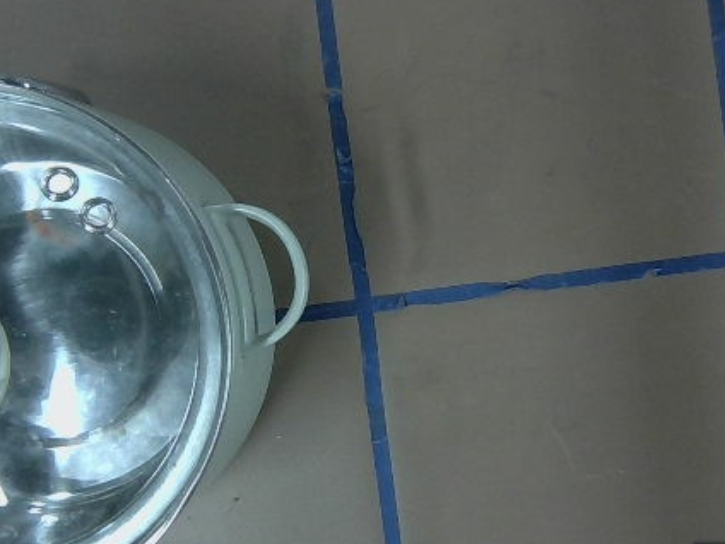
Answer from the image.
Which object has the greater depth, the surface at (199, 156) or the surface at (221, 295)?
the surface at (199, 156)
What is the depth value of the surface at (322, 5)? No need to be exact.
approx. 49 cm
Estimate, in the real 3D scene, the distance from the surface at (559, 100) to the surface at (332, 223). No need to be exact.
approx. 16 cm
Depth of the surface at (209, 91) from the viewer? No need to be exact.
approx. 49 cm
